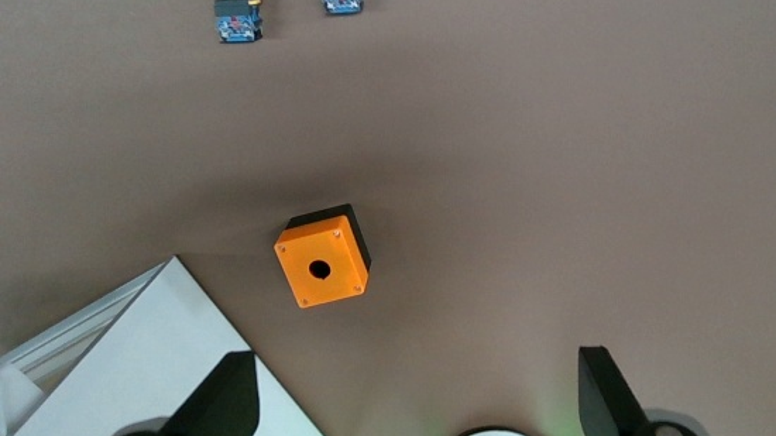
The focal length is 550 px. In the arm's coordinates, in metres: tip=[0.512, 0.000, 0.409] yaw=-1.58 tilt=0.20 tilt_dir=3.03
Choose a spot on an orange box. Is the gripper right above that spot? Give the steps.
Orange box: pixel (320, 249)
Spot straight below the gripper: (447, 91)
Error right in the image ~ -0.129 m
Error up in the image ~ -0.147 m
Image right, in the arm's axes = (cos(yaw), sin(yaw)) = (cos(-1.58), sin(-1.58)) = (-0.009, -1.000)
Image up, in the arm's axes = (-sin(yaw), cos(yaw)) = (1.000, -0.009)
Move = error right * image right + error up * image up = -0.129 * (-0.009, -1.000) + (-0.147) * (1.000, -0.009) = (-0.146, 0.130) m
Goal = tip + move = (0.512, 0.000) + (-0.146, 0.130) = (0.366, 0.130) m
Distance to move = sqrt((-0.146)**2 + 0.130**2) = 0.195 m
Lined up (within 0.02 m)? 0.195 >= 0.02, so no
